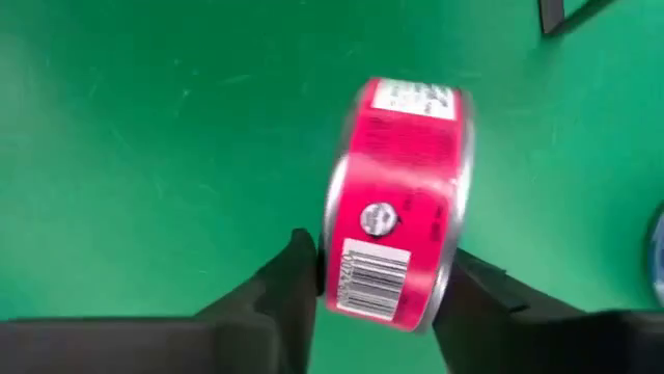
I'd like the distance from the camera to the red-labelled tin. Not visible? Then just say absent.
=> 7.5 centimeters.
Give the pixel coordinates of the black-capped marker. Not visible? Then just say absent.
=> absent
